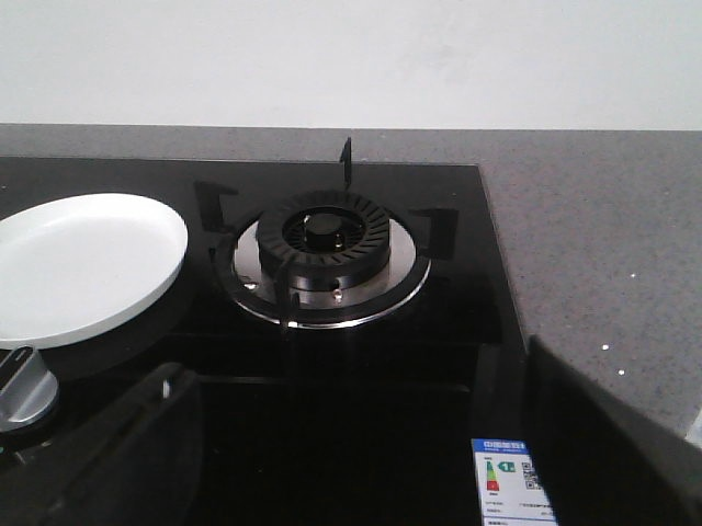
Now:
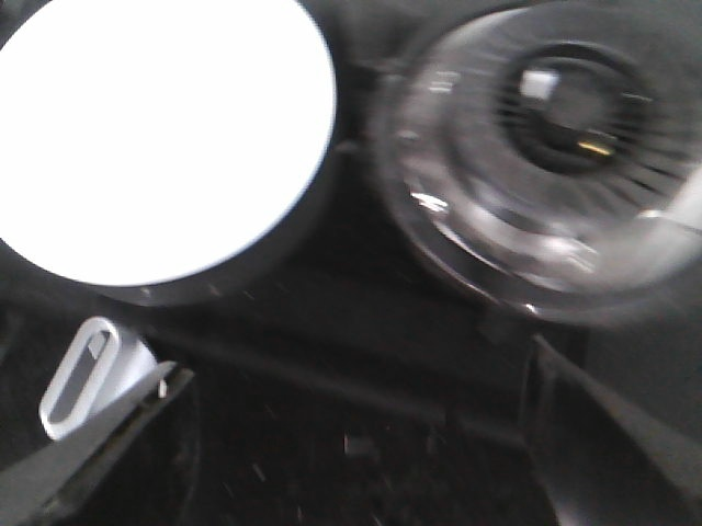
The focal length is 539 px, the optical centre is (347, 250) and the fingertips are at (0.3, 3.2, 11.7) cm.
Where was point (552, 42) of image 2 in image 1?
[308, 207]
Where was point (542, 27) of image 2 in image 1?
[302, 201]
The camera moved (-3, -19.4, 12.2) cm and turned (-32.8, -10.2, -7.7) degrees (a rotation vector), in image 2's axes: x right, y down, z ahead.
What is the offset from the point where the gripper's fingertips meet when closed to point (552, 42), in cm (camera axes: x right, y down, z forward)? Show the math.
Match in image 1: (308, 207)
Lens distortion: small
Without the rotation = (308, 207) rotated by (32.8, 10.2, 7.7) degrees = (442, -162)
Parallax in y = -162 - 42 = -204 px
Pixels from centre = -162 - 250 = -412 px
Depth = (focal length × move down - pixels from centre × move ahead) / parallax = (539 × (-19.4) - (-412) × 12.2) / (-204) = (-10456.6 - (-5026.4)) / (-204) = -5430.2 / (-204) = 26.6 cm
Right of the camera = (x - centre x) × depth / focal length = (552 - 347) × 26.6 / 539 = 10.1 cm
Down from the camera = (y - centre y) × depth / focal length = (42 - 250) × 26.6 / 539 = -10.3 cm
From the fingertips = (right, down, depth) - fingertips = (10.1, -10.3, 26.6) - (0.3, 3.2, 11.7) = (9.8, -13.5, 14.9) cm
Between the fingers? no
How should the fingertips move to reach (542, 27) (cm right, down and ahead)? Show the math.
Match in image 1: (302, 201)
Lens distortion: small
Without the rotation = (302, 201) rotated by (32.8, 10.2, 7.7) degrees = (436, -172)
Parallax in y = -172 - 27 = -199 px
Pixels from centre = -172 - 250 = -422 px
Depth = (focal length × move down - pixels from centre × move ahead) / parallax = (539 × (-19.4) - (-422) × 12.2) / (-199) = (-10456.6 - (-5148.4)) / (-199) = -5308.2 / (-199) = 26.7 cm
Right of the camera ≈ 9.5 cm
Down from the camera ≈ -10.9 cm
From the fingertips = (right, down, depth) - fingertips = (9.5, -10.9, 26.7) - (0.3, 3.2, 11.7) = (9.2, -14.1, 15.0) cm
Between the fingers? no
